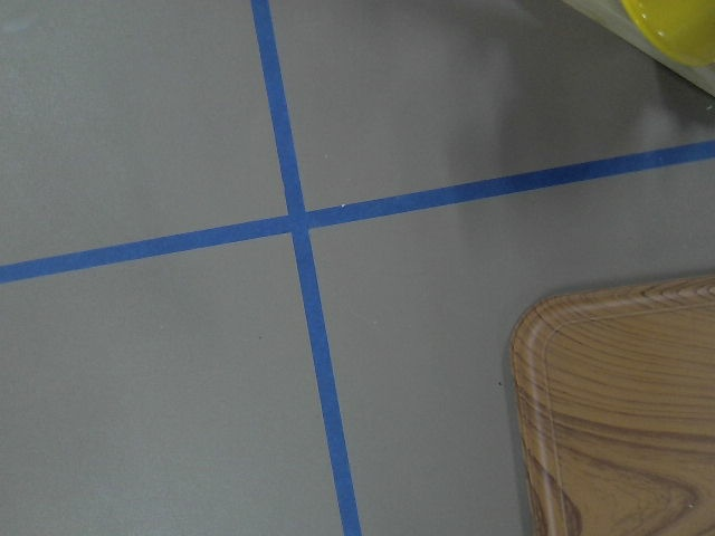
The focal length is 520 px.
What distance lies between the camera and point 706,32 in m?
0.219

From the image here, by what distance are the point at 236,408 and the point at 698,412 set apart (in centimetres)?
25.5

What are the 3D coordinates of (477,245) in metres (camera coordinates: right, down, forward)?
(0.069, -0.014, 0.296)

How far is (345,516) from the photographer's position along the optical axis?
11.86 inches

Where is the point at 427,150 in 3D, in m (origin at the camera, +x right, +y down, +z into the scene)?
(0.040, -0.069, 0.296)

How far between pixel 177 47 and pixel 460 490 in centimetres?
30.4

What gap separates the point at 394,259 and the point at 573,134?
0.403 ft

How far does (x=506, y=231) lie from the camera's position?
29.5 cm

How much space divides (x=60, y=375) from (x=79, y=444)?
4.2cm

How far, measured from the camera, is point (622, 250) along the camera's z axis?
29.3cm

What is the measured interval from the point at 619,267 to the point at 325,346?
0.568ft

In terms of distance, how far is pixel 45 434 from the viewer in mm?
306

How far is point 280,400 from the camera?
301 mm

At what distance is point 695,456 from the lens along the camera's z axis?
278mm

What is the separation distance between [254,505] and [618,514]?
0.203 m

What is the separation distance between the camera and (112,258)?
11.95 inches

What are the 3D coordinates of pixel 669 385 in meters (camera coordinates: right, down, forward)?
(0.168, 0.062, 0.279)

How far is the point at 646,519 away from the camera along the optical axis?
0.917 feet
